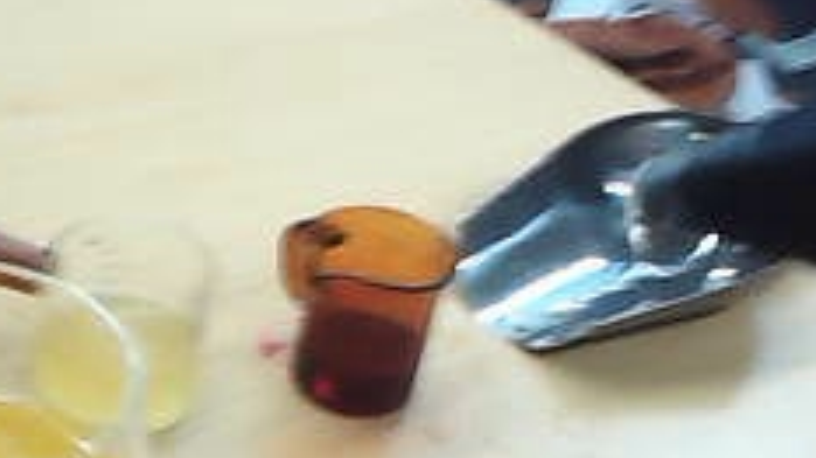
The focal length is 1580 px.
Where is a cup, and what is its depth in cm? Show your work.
Location: (362, 267)
Edge pixels: (369, 208), (369, 414)
Size in the image = 414 - 208 = 206 px
Actual size ≈ 7.9 cm
Distance from the camera = focal length × actual size / size in the image = 1580 × 7.9 / 206 = 60.6 cm
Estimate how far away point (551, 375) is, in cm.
64.6
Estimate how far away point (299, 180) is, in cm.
74.3
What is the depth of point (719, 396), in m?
0.657
